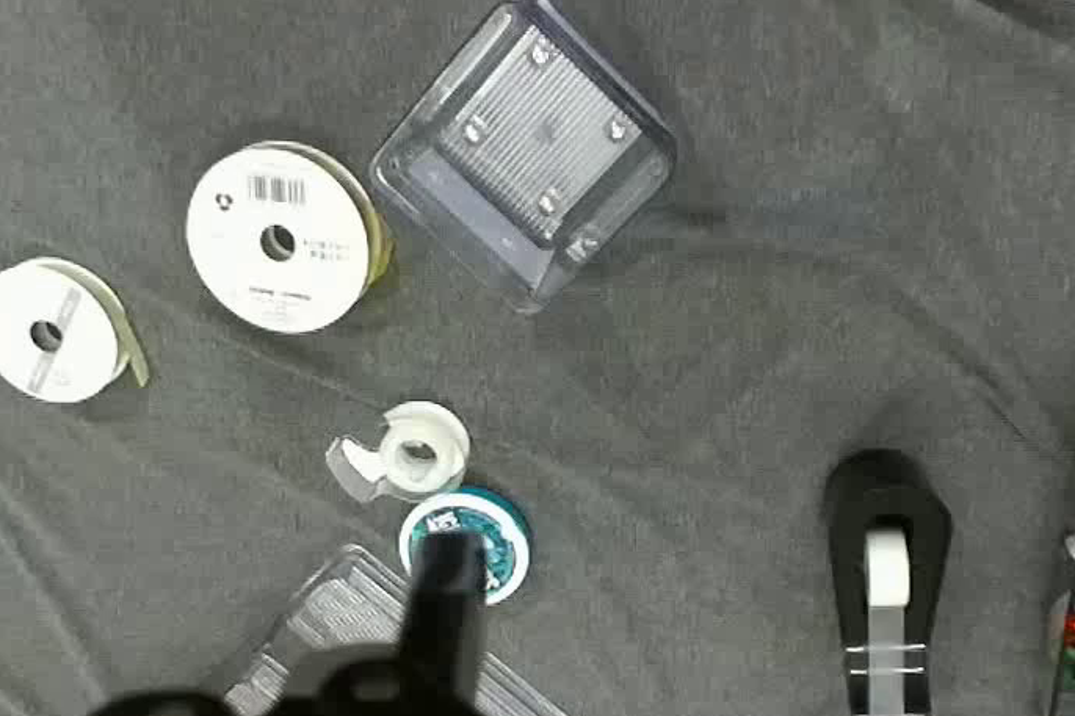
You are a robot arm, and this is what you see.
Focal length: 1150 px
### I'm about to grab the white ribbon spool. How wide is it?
10.4 cm.

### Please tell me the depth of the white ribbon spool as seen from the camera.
62.9 cm.

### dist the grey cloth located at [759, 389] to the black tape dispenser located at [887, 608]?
13.9 cm.

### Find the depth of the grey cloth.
64.7 cm.

